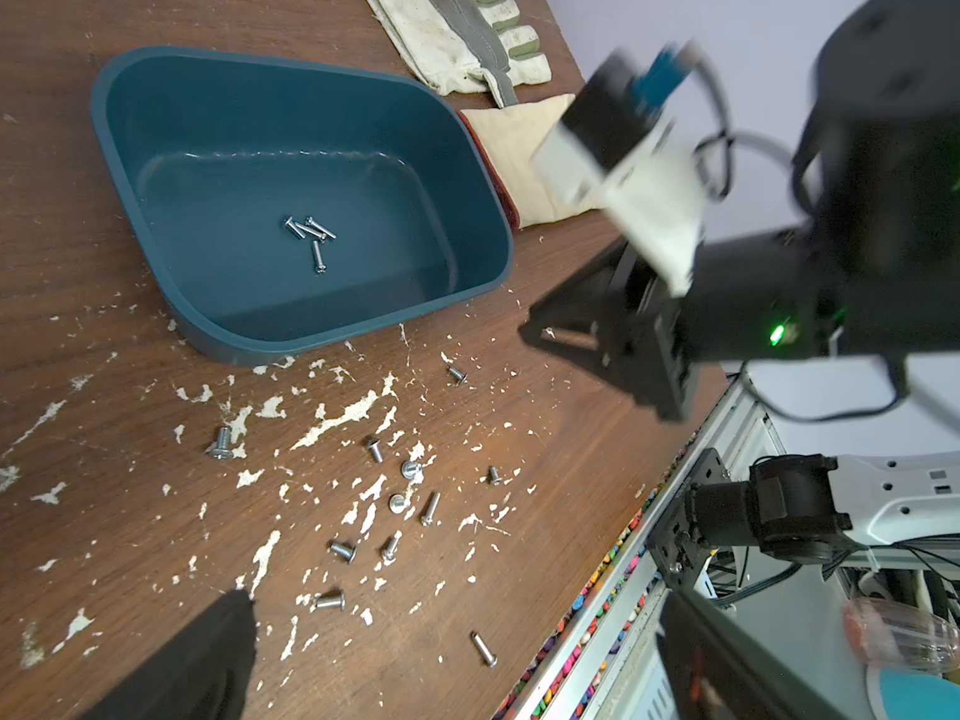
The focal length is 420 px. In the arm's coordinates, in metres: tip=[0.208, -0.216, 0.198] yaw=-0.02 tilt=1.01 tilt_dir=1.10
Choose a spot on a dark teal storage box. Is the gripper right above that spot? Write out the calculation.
Dark teal storage box: pixel (241, 142)
Going straight down, the gripper lands at: (267, 581)
Offset right in the picture: about -0.061 m
Offset up in the picture: about 0.256 m
Picture right, in the arm's axes = (cos(yaw), sin(yaw)) = (cos(-0.02), sin(-0.02)) = (1.000, -0.020)
Picture up, in the arm's axes = (-sin(yaw), cos(yaw)) = (0.020, 1.000)
Move = offset right * picture right + offset up * picture up = -0.061 * (1.000, -0.020) + 0.256 * (0.020, 1.000) = (-0.056, 0.257) m
Goal = tip + move = (0.208, -0.216) + (-0.056, 0.257) = (0.152, 0.041) m
Length of the move = sqrt((-0.056)^2 + 0.257^2) = 0.263 m
Lined up (within 0.02 m)? 0.263 >= 0.02, so no
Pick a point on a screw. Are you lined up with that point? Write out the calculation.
Screw: pixel (219, 451)
Going straight down, the gripper lands at: (267, 581)
Offset right in the picture: about -0.036 m
Offset up in the picture: about 0.063 m
Picture right, in the arm's axes = (cos(yaw), sin(yaw)) = (cos(-0.02), sin(-0.02)) = (1.000, -0.020)
Picture up, in the arm's axes = (-sin(yaw), cos(yaw)) = (0.020, 1.000)
Move = offset right * picture right + offset up * picture up = -0.036 * (1.000, -0.020) + 0.063 * (0.020, 1.000) = (-0.035, 0.064) m
Goal = tip + move = (0.208, -0.216) + (-0.035, 0.064) = (0.173, -0.152) m
Length of the move = sqrt((-0.035)^2 + 0.064^2) = 0.073 m
Lined up (within 0.02 m)? 0.073 >= 0.02, so no
